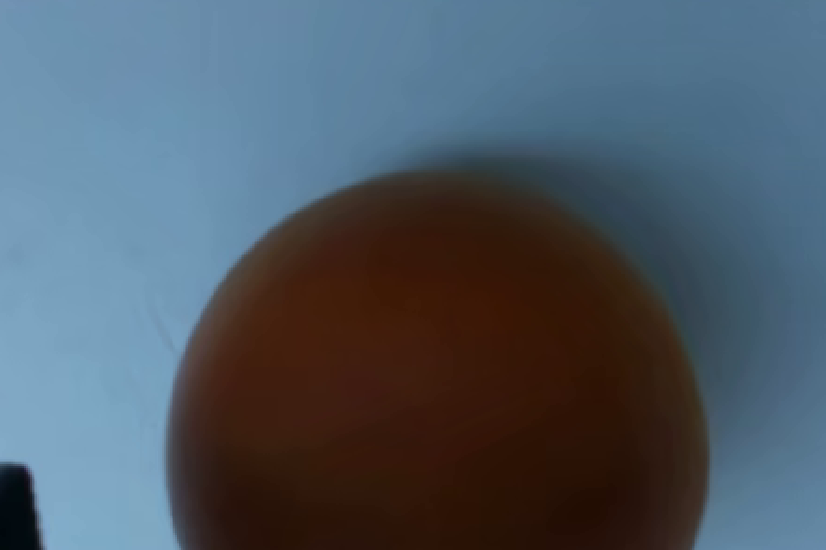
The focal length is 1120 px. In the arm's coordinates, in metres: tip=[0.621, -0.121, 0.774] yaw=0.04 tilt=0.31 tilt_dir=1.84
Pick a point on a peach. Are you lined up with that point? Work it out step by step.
Peach: pixel (437, 412)
Where the gripper would land: (467, 514)
Offset right in the picture ~ -0.004 m
Offset up in the picture ~ 0.011 m
Picture right, in the arm's axes = (cos(yaw), sin(yaw)) = (cos(0.04), sin(0.04)) = (0.999, 0.040)
Picture up, in the arm's axes = (-sin(yaw), cos(yaw)) = (-0.040, 0.999)
Move = offset right * picture right + offset up * picture up = -0.004 * (0.999, 0.040) + 0.011 * (-0.040, 0.999) = (-0.004, 0.011) m
Goal = tip + move = (0.621, -0.121) + (-0.004, 0.011) = (0.617, -0.110) m
Length of the move = sqrt((-0.004)**2 + 0.011**2) = 0.012 m
Lined up (within 0.02 m)? 0.012 < 0.02, so yes
